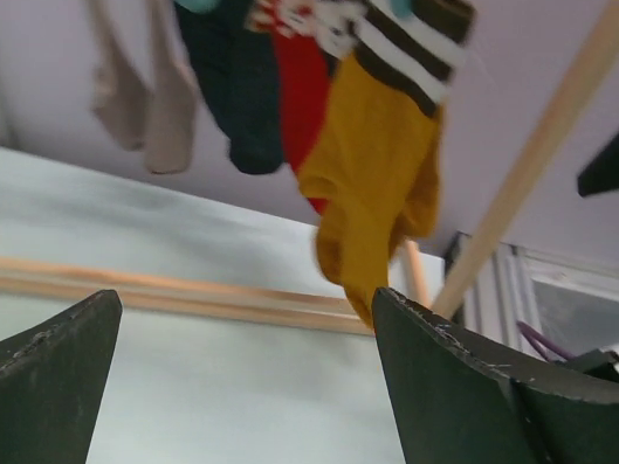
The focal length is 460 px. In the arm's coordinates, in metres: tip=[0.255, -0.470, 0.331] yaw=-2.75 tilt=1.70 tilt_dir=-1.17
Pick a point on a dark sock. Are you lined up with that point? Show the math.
Dark sock: pixel (240, 92)
Spot straight below the gripper: below the picture
Offset right in the picture ≈ 0.003 m
Offset up in the picture ≈ 0.342 m
Picture right, in the arm's axes = (cos(yaw), sin(yaw)) = (cos(-2.75), sin(-2.75)) = (-0.924, -0.382)
Picture up, in the arm's axes = (-sin(yaw), cos(yaw)) = (0.382, -0.924)
Move = offset right × picture right + offset up × picture up = 0.003 × (-0.924, -0.382) + 0.342 × (0.382, -0.924) = (0.128, -0.317) m
New position = tip + move = (0.255, -0.470) + (0.128, -0.317) = (0.383, -0.787) m
Length of the move = √(0.128² + (-0.317)²) = 0.342 m
Lined up (within 0.02 m)? 0.342 ≥ 0.02, so no
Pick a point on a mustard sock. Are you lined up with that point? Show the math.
Mustard sock: pixel (375, 186)
Spot straight below the gripper: below the picture
Offset right in the picture ≈ 0.092 m
Offset up in the picture ≈ 0.149 m
Picture right, in the arm's axes = (cos(yaw), sin(yaw)) = (cos(-2.75), sin(-2.75)) = (-0.924, -0.382)
Picture up, in the arm's axes = (-sin(yaw), cos(yaw)) = (0.382, -0.924)
Move = offset right × picture right + offset up × picture up = 0.092 × (-0.924, -0.382) + 0.149 × (0.382, -0.924) = (-0.028, -0.173) m
New position = tip + move = (0.255, -0.470) + (-0.028, -0.173) = (0.227, -0.643) m
Length of the move = √((-0.028)² + (-0.173)²) = 0.175 m
Lined up (within 0.02 m)? 0.175 ≥ 0.02, so no
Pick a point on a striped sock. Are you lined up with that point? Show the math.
Striped sock: pixel (404, 34)
Spot straight below the gripper: below the picture
Offset right in the picture ≈ 0.083 m
Offset up in the picture ≈ 0.151 m
Picture right, in the arm's axes = (cos(yaw), sin(yaw)) = (cos(-2.75), sin(-2.75)) = (-0.924, -0.382)
Picture up, in the arm's axes = (-sin(yaw), cos(yaw)) = (0.382, -0.924)
Move = offset right × picture right + offset up × picture up = 0.083 × (-0.924, -0.382) + 0.151 × (0.382, -0.924) = (-0.019, -0.171) m
New position = tip + move = (0.255, -0.470) + (-0.019, -0.171) = (0.236, -0.641) m
Length of the move = √((-0.019)² + (-0.171)²) = 0.172 m
Lined up (within 0.02 m)? 0.172 ≥ 0.02, so no
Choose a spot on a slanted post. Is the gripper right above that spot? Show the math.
Slanted post: pixel (538, 163)
Spot straight below the gripper: below the picture
Offset right in the picture ≈ 0.223 m
Offset up in the picture ≈ 0.187 m
Picture right, in the arm's axes = (cos(yaw), sin(yaw)) = (cos(-2.75), sin(-2.75)) = (-0.924, -0.382)
Picture up, in the arm's axes = (-sin(yaw), cos(yaw)) = (0.382, -0.924)
Move = offset right × picture right + offset up × picture up = 0.223 × (-0.924, -0.382) + 0.187 × (0.382, -0.924) = (-0.135, -0.258) m
New position = tip + move = (0.255, -0.470) + (-0.135, -0.258) = (0.120, -0.728) m
Length of the move = √((-0.135)² + (-0.258)²) = 0.291 m
Lined up (within 0.02 m)? 0.291 ≥ 0.02, so no
